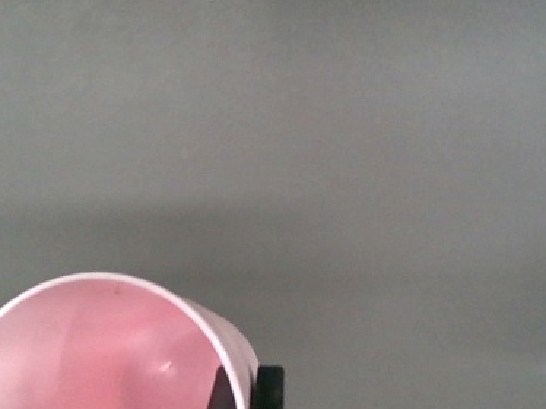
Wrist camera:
1. If I'm looking through this camera, how far away is the spot at pixel (330,29)? I need it in centimeters.
Looks like 38.4 cm.
2. Tell me whether the spot at pixel (327,57) is closer to the camera than the spot at pixel (105,325).
No.
3. depth from camera for the spot at pixel (206,154)
I need it in centimeters.
About 41.2 cm from the camera.
4. From the camera's point of view, is the spot at pixel (152,341) more than 30 cm away?
No.
5. Can you measure the spot at pixel (105,325) to the spot at pixel (327,57)? I need it in centimeters.
Somewhere around 25.6 cm.
6. How far are the spot at pixel (300,276) and the spot at pixel (330,29) from each other? I need it in centimeters.
Roughly 17.7 cm.
7. So how far away from us is the spot at pixel (300,276) in this picture? I need it in centimeters.
42.0 cm, roughly.
8. Let me know the depth of the spot at pixel (15,135). I need it in centimeters.
I'd estimate 42.8 cm.
